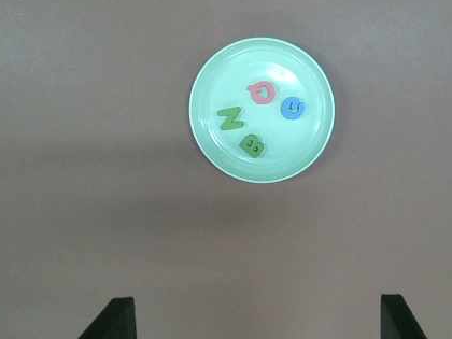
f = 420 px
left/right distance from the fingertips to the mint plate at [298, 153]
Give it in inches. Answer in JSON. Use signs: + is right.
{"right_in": 1.3}
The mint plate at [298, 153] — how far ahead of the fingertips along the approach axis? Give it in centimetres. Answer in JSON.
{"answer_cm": 42.8}
